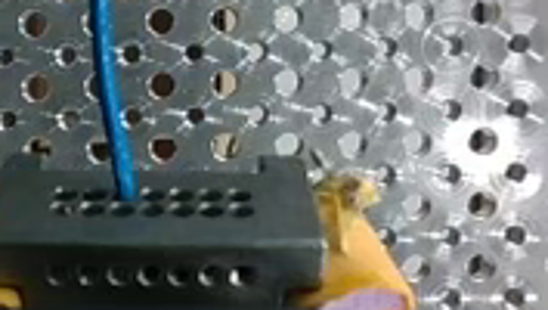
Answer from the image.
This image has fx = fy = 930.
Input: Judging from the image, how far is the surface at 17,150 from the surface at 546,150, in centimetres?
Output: Roughly 17.4 cm.
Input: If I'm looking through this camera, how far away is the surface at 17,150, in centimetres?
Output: 30.2 cm or so.
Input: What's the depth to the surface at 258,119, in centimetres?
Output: 31.2 cm from the camera.
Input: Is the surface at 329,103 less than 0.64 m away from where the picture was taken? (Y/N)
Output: Y.
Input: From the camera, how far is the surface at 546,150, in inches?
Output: It's roughly 12.6 in from the lens.
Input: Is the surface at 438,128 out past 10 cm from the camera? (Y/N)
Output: Y.
